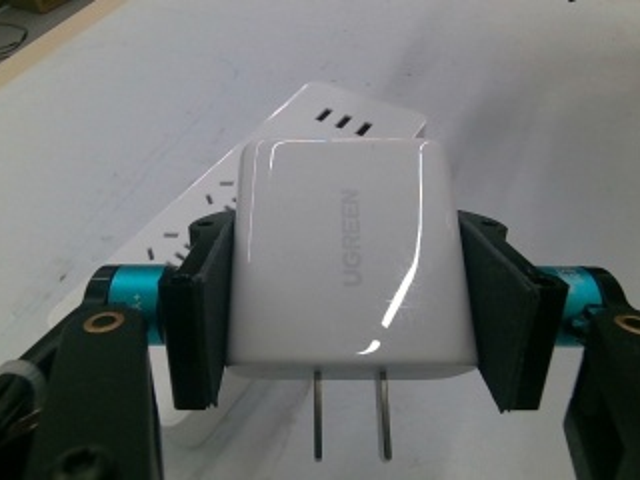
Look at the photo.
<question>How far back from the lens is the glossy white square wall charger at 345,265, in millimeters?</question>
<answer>The glossy white square wall charger at 345,265 appears at a camera distance of 94 mm.</answer>
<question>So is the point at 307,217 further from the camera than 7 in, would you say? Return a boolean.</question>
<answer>false</answer>
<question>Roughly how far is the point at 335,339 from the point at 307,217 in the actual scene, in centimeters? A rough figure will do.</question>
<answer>distance from the point at 335,339 to the point at 307,217 is roughly 3 cm</answer>
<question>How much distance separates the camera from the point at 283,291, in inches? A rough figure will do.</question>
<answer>The estimated depth of the point at 283,291 from the camera is 4 in.</answer>
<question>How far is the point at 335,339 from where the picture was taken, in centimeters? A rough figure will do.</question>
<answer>The estimated depth of the point at 335,339 from the camera is 9 cm.</answer>
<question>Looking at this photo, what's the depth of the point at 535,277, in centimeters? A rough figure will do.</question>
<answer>Looking through the camera, the point at 535,277 is about 7 cm away.</answer>
